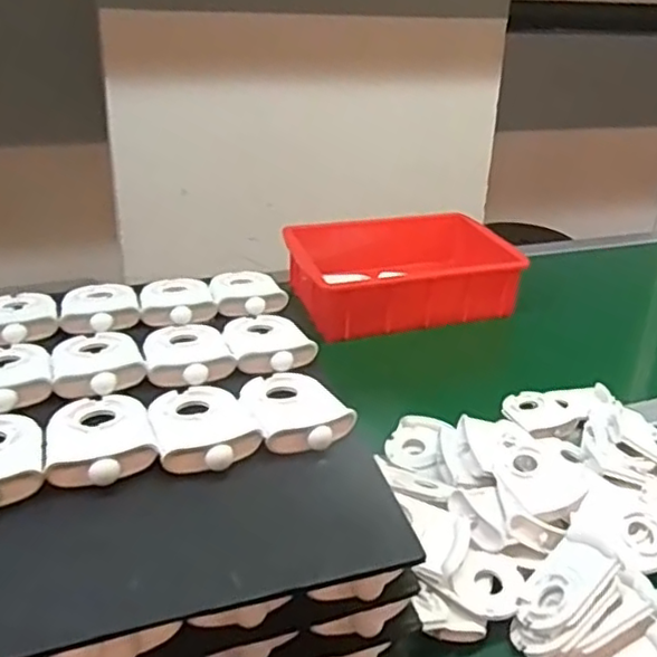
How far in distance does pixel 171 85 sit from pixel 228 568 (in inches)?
40.82

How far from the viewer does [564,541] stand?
54.3 cm

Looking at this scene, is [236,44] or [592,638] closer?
[592,638]

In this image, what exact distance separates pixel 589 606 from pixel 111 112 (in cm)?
108.6

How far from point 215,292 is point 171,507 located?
26.4 centimetres

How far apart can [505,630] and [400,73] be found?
1.042 m

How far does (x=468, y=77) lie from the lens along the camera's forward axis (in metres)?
1.331

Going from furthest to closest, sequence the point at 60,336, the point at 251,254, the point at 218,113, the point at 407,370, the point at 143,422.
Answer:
the point at 251,254, the point at 218,113, the point at 407,370, the point at 60,336, the point at 143,422

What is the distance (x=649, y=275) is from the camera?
134.1 centimetres

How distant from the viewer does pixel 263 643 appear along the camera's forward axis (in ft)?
1.194

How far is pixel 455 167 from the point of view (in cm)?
145.5

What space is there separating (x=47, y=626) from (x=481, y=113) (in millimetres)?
1312

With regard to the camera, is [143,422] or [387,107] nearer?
[143,422]

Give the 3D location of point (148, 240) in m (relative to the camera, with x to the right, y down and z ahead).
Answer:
(-0.346, -0.171, 1.348)

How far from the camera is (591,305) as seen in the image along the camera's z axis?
1.321 metres

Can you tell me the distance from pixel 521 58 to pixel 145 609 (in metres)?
2.042

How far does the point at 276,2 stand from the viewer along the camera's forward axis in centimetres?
145.5

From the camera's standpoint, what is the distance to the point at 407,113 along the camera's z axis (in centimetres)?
133.6

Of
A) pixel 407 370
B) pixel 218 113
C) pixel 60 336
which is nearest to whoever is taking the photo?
pixel 60 336

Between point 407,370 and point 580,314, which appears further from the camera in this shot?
point 580,314

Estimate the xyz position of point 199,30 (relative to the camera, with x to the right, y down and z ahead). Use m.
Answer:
(-0.218, -0.503, 1.147)

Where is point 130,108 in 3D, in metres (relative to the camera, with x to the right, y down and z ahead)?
(-0.348, -0.387, 1.213)

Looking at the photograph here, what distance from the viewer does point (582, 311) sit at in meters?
1.316
